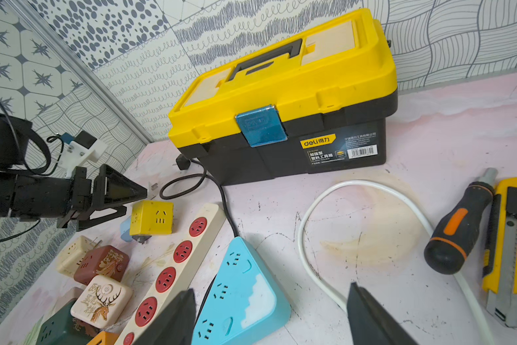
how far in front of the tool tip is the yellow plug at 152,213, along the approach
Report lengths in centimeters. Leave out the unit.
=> 28.2
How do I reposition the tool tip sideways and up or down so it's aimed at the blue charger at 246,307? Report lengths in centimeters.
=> left by 2.7; down by 15.7
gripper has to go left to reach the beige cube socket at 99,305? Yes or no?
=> Yes.
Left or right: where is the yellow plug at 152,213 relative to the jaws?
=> left
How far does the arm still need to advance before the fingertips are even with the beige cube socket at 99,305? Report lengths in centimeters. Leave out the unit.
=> 15.3
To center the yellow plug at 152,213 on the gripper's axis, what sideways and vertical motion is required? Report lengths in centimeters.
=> left by 22.6; down by 16.3
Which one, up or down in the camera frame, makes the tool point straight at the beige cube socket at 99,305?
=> down
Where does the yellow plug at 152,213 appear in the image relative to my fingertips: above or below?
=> Above.
